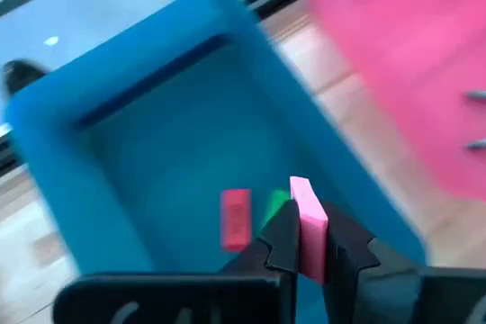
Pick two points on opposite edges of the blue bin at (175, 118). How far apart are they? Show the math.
Physical size ~ 18.7 cm
Edges: (76, 260), (323, 118)
Size in the image = sqrt((323 - 76)**2 + (260 - 118)**2) = 285 px
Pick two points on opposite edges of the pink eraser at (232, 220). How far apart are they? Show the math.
Physical size ~ 2.4 cm
Edges: (221, 220), (250, 220)
Size in the image = 250 - 221 = 29 px
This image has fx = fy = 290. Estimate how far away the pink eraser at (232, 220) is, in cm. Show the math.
Distance from the camera = focal length * physical size / size in the image = 290 * 2.4 / 29 = 24.0 cm
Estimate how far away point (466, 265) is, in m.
0.234
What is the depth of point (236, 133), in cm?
25.9
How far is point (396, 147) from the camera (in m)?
0.256
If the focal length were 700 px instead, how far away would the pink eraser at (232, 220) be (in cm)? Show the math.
Distance from the camera = focal length * physical size / size in the image = 700 * 2.4 / 29 = 57.9 cm
